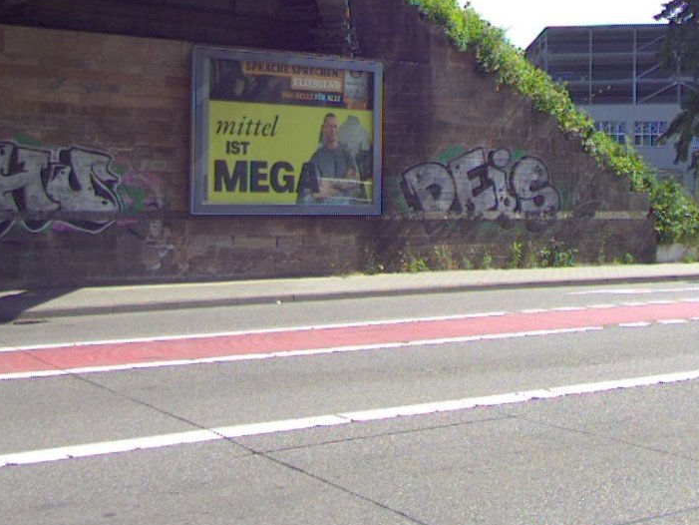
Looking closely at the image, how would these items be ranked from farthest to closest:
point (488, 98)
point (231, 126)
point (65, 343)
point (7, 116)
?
point (488, 98), point (231, 126), point (7, 116), point (65, 343)

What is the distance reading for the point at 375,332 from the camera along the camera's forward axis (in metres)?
10.8

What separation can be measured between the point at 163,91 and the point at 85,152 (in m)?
1.73

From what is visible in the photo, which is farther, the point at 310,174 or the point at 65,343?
the point at 310,174

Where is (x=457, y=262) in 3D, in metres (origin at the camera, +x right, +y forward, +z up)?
(2.11, 19.60, 0.00)

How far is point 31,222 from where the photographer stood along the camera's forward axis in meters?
15.6

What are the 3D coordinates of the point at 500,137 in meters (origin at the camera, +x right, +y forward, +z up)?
(3.16, 20.84, 2.55)

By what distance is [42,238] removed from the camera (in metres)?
15.7

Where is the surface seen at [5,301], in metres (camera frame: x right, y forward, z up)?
(-4.81, 13.56, -0.52)

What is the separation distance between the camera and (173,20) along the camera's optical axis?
18479 millimetres

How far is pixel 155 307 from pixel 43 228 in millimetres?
3311

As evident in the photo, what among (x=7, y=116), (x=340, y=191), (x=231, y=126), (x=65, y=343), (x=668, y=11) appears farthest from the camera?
(x=668, y=11)

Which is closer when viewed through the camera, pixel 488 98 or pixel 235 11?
pixel 235 11

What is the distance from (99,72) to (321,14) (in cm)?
500

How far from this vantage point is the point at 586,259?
70.6 ft

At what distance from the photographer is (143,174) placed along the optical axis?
655 inches

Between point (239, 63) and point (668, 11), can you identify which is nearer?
point (239, 63)

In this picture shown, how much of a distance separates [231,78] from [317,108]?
184 cm

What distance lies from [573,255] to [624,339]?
38.7 ft

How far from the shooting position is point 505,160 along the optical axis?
68.9 feet

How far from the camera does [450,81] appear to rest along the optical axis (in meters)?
20.0

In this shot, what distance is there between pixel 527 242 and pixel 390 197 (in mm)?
3643

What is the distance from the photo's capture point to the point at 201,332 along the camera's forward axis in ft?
35.6
